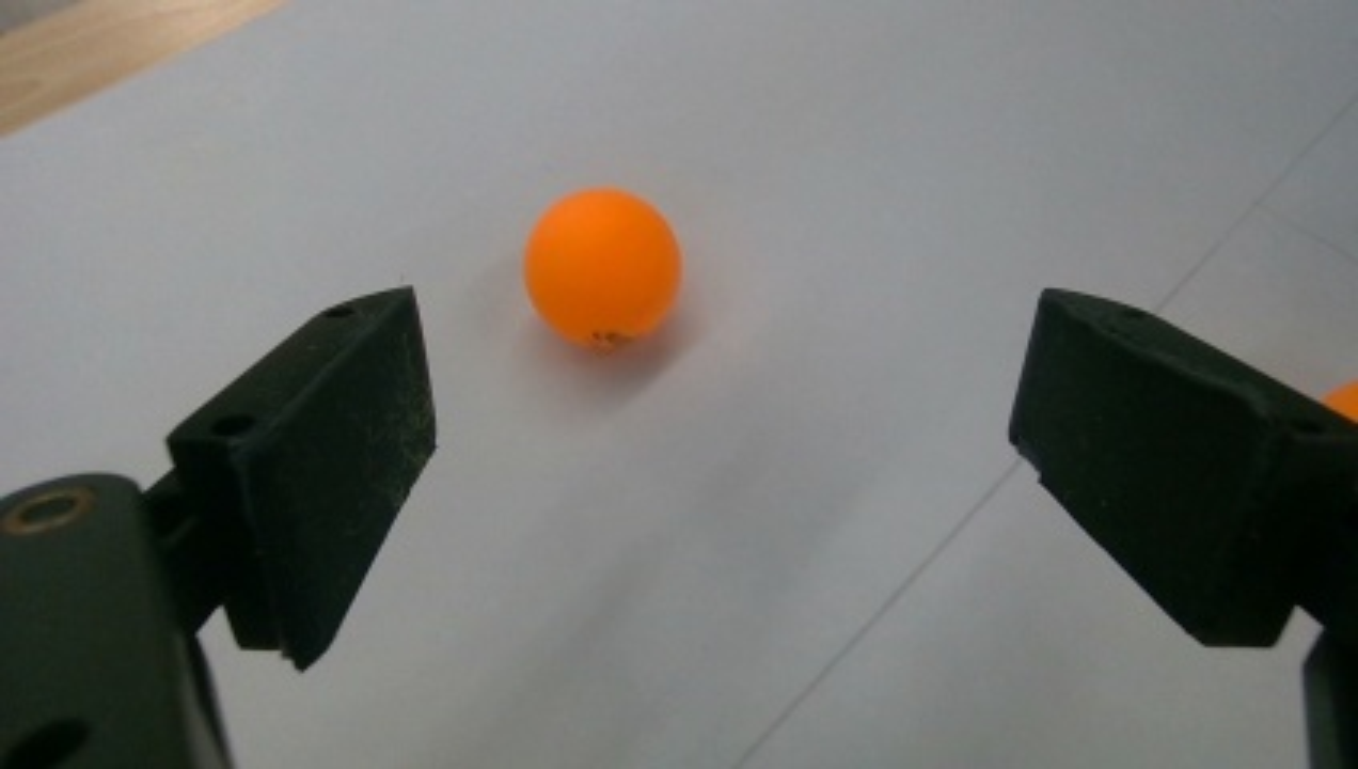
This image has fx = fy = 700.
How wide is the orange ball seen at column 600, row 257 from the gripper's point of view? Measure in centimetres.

3.8

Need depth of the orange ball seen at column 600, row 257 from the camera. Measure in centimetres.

16.3

